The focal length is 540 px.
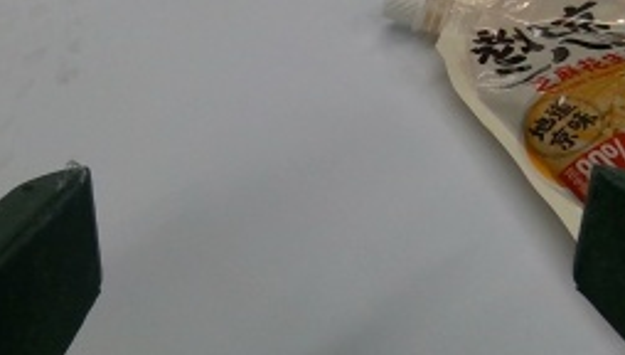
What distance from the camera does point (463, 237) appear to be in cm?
17.5

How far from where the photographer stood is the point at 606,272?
9.1 cm

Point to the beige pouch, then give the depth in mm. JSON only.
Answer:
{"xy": [604, 97], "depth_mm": 180}

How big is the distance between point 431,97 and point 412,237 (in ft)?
0.213

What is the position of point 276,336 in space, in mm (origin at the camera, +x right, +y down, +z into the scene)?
(-11, 48, 162)

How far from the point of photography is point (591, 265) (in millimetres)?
94

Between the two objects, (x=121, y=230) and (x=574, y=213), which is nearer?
(x=574, y=213)

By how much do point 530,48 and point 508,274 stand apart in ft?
0.322

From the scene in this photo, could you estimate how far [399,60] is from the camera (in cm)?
22.9

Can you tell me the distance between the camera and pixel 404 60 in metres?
0.229

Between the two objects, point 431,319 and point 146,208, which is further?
point 146,208

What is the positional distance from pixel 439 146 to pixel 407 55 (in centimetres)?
5.2

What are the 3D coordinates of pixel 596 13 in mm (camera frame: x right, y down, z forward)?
(116, -67, 223)

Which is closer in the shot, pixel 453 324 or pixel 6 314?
pixel 6 314

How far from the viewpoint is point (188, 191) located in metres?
0.200

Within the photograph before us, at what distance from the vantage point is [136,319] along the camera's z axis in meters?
0.170

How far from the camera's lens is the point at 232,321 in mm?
166

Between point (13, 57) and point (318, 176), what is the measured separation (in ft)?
0.599
